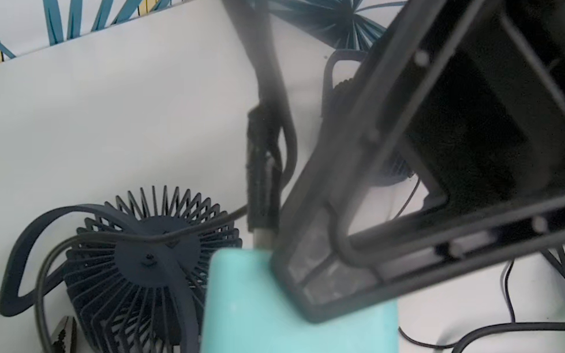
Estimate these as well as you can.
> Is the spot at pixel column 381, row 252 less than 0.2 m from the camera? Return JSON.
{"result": true}
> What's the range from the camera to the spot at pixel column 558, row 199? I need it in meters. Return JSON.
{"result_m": 0.069}
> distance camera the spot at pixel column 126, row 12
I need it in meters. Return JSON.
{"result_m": 0.658}
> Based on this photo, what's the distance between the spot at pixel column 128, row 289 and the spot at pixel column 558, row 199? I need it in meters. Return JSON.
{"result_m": 0.259}
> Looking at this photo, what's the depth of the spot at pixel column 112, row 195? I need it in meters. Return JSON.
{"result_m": 0.393}
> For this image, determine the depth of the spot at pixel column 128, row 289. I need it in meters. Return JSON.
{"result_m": 0.264}
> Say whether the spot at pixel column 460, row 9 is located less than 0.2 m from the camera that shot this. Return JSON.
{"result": true}
